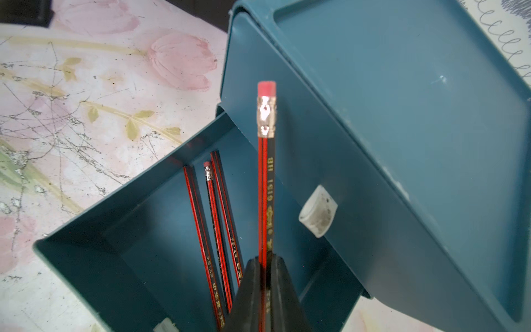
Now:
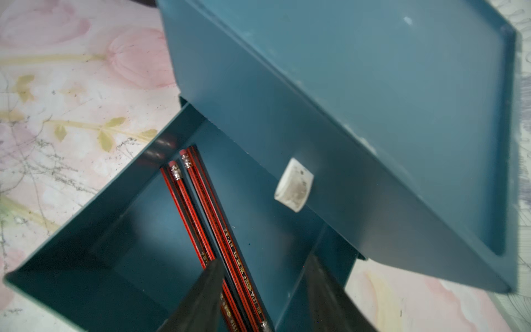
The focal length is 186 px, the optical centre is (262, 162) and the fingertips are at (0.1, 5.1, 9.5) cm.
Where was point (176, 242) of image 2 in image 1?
[184, 241]
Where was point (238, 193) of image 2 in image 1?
[250, 204]
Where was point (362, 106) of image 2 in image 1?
[398, 152]
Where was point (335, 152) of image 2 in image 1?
[366, 189]
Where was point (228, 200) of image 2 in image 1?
[240, 210]
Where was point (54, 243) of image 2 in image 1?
[77, 221]
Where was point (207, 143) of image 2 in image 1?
[229, 150]
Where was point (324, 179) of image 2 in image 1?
[345, 210]
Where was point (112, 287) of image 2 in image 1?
[118, 274]
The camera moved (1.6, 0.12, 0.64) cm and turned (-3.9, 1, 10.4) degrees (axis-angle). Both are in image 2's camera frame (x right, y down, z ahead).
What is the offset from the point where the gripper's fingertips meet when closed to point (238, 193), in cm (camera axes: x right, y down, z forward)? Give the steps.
Same point in image 1: (250, 204)
Lens distortion: small
With the camera's turn undone = (250, 204) rotated by (3.9, -1, -10.4) degrees = (253, 193)
Disparity in x = 253 - 238 = 15 px
Pixels from centre = 253 - 262 = -9 px
Depth = (focal length × move right - pixels from centre × move ahead) / disparity = (186 × 1.6 - (-9) × 0.64) / 15 = (297.6 - (-5.76)) / 15 = 303.36 / 15 = 20.2 cm
Right of the camera ≈ -2.7 cm
Down from the camera ≈ 3.1 cm
From the fingertips = (right, down, depth) - fingertips = (-2.7, 3.1, 20.2) - (0.1, 5.1, 9.5) = (-2.8, -2.0, 10.7) cm
Is that point where the fingertips would close? no
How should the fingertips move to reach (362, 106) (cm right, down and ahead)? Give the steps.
Same point in image 1: (398, 152)
Lens distortion: small
With the camera's turn undone = (398, 152) rotated by (3.9, -1, -10.4) degrees = (389, 115)
Disparity in x = 389 - 362 = 27 px
Pixels from centre = 389 - 262 = 127 px
Depth = (focal length × move right - pixels from centre × move ahead) / disparity = (186 × 1.6 - 127 × 0.64) / 27 = (297.6 - 81.28) / 27 = 216.32 / 27 = 8.0 cm
Right of the camera = (x - centre x) × depth / focal length = (362 - 262) × 8.0 / 186 = 4.3 cm
Down from the camera = (y - centre y) × depth / focal length = (106 - 162) × 8.0 / 186 = -2.4 cm
From the fingertips = (right, down, depth) - fingertips = (4.3, -2.4, 8.0) - (0.1, 5.1, 9.5) = (4.2, -7.5, -1.5) cm
Is that point where the fingertips would close? no
